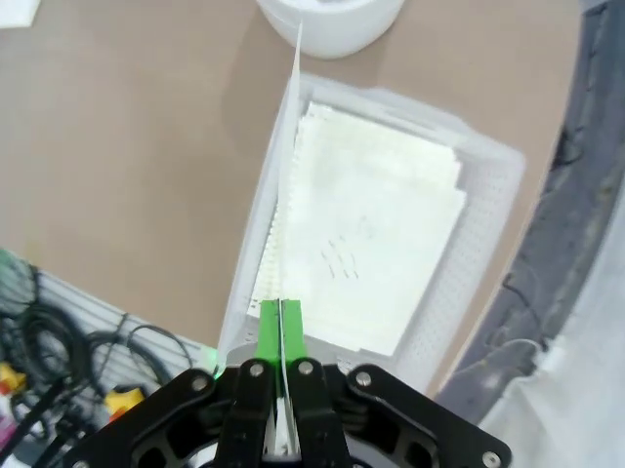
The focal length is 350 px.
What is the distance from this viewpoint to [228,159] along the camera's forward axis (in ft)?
1.170

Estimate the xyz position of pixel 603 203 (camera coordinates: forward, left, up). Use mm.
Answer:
(1170, -1257, 171)

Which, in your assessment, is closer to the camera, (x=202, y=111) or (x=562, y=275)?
(x=202, y=111)

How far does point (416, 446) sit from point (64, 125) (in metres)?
0.479

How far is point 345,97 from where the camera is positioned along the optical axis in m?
0.283

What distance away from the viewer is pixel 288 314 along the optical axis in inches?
5.50

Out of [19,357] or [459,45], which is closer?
[459,45]

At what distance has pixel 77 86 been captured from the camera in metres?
0.339

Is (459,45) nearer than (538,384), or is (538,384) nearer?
(459,45)

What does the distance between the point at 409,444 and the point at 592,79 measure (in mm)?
1672

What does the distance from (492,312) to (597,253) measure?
586 millimetres

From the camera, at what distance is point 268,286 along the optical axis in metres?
0.381

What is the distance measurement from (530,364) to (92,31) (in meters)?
1.796

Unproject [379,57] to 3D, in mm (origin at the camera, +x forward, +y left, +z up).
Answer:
(322, -67, 188)

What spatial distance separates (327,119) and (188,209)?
17.6cm

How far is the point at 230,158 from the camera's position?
356 millimetres

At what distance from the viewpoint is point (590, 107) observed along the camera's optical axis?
3.532 ft

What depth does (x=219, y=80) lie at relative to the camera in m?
0.335

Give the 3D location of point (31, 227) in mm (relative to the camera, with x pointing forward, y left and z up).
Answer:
(392, 401, 21)

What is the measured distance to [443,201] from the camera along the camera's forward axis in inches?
13.87

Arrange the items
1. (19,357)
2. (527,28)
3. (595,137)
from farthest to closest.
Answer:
(595,137) → (19,357) → (527,28)

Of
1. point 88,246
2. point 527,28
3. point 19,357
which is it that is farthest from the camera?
point 19,357

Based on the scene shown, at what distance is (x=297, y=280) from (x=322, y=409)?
0.963 ft
